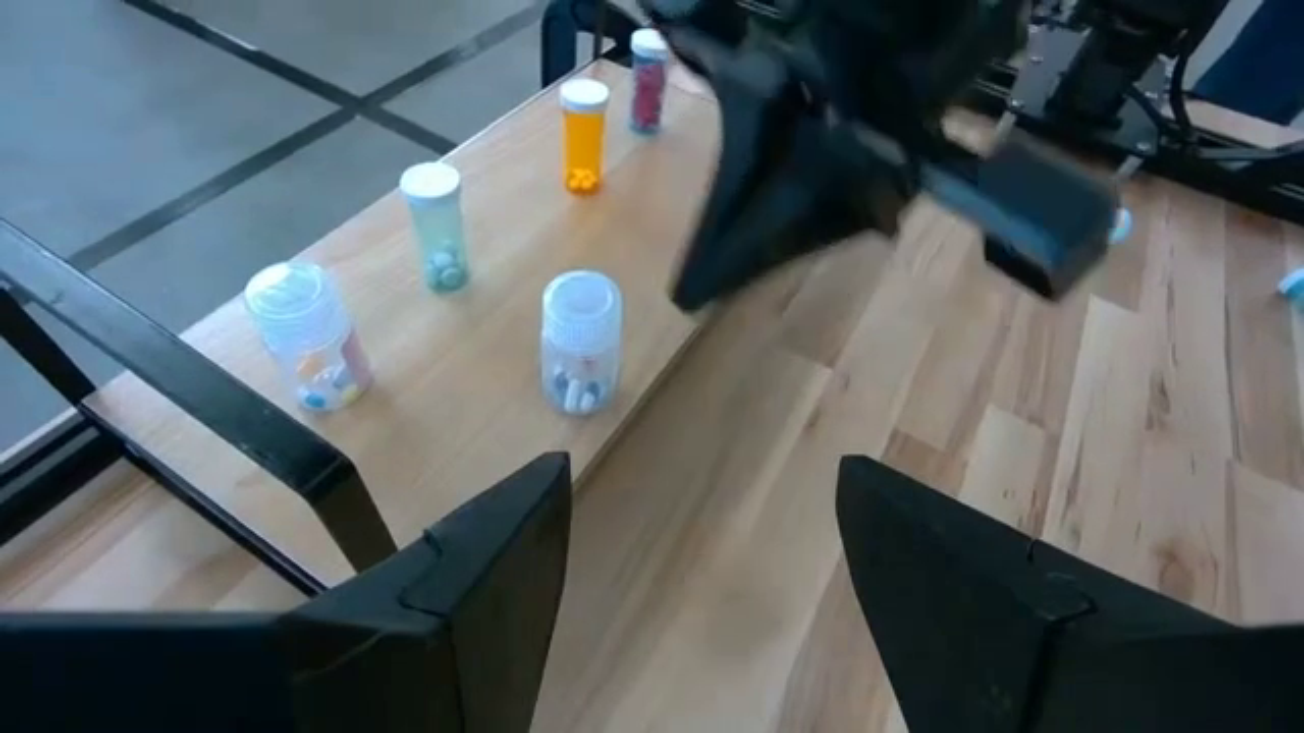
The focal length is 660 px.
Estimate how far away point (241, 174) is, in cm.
176.5
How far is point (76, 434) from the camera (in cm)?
29.9
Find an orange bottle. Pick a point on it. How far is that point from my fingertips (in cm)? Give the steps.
Where the fingertips would meet: at (717, 487), depth: about 11.0 cm
Orange bottle: at (585, 94), depth: about 35.8 cm
Ahead = object depth - fingertip depth = 35.8 - 11.0 = 24.8 cm
Right of the fingertips: about -4.8 cm
Down from the fingertips: about -17.0 cm
Straight-line distance = sqrt(ahead^2 + right^2 + down^2) = sqrt(24.8^2 + (-4.8)^2 + (-17.0)^2) = 30.4 cm
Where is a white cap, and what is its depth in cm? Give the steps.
Position in the image: (581, 296)
Edges: (581, 271), (581, 355)
Span in the image = 355 - 271 = 84 px
Actual span: about 3.4 cm
Distance from the camera = focal length * actual span / span in the image = 660 * 3.4 / 84 = 26.7 cm
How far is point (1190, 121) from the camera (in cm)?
57.8
